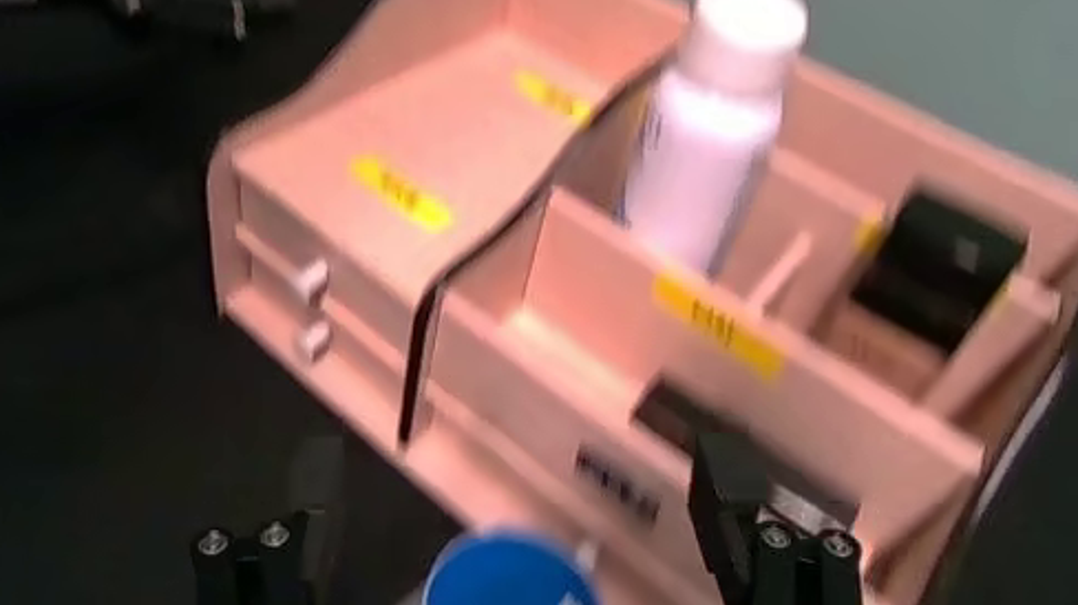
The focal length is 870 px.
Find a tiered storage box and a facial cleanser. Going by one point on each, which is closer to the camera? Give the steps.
Tiered storage box: at (442, 153), depth ~ 36.1 cm
Facial cleanser: at (716, 120), depth ~ 26.9 cm
Depths: 26.9 < 36.1
Closer: facial cleanser
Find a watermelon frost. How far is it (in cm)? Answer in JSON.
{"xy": [489, 599], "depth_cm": 24.9}
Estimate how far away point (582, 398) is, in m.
0.265
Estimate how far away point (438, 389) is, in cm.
31.3
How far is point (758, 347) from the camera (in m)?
0.281
